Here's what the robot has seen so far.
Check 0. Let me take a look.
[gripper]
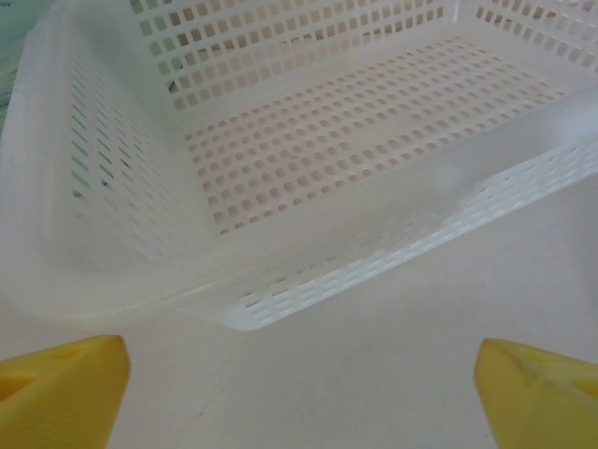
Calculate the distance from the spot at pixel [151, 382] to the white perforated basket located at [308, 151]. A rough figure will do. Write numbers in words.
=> One hundred sixty-five millimetres
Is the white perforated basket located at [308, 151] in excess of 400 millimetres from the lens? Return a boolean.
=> False
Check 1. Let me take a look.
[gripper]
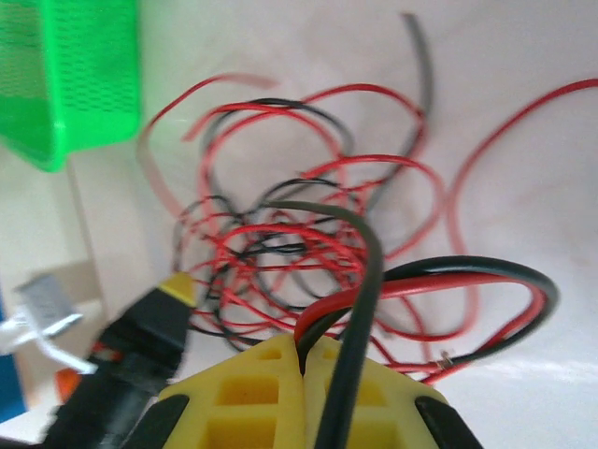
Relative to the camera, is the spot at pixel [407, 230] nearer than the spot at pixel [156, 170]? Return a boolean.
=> True
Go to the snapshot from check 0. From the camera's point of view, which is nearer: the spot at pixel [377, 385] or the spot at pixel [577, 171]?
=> The spot at pixel [377, 385]
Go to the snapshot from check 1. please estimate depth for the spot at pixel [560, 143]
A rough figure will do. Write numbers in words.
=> One hundred fifty-eight millimetres
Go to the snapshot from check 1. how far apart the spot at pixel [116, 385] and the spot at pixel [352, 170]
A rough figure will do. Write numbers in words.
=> Two hundred twenty-three millimetres
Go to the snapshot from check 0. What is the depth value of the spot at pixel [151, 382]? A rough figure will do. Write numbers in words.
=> One hundred seventy-one millimetres
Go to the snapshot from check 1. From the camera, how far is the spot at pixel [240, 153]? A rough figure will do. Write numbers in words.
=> Three hundred ten millimetres
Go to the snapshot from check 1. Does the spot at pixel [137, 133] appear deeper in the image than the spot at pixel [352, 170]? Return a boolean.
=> True
